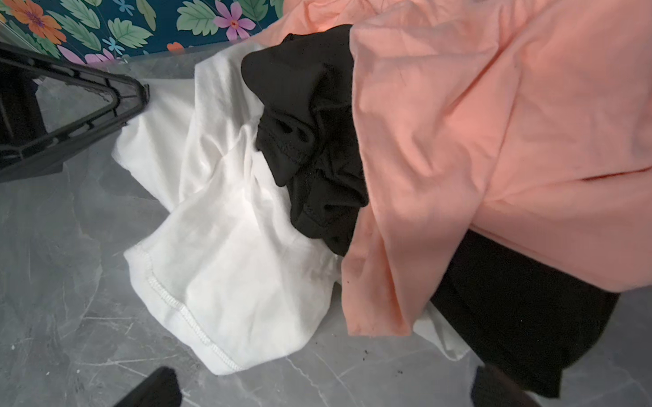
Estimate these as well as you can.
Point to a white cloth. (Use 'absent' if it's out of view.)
x=228, y=252
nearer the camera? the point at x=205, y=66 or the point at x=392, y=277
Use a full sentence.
Weighing the point at x=205, y=66 against the point at x=392, y=277 for camera distance, the nearer is the point at x=392, y=277.
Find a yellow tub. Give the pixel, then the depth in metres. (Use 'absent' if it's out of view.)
absent
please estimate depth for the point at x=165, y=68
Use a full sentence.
The image puts the point at x=165, y=68 at a depth of 0.45 meters.
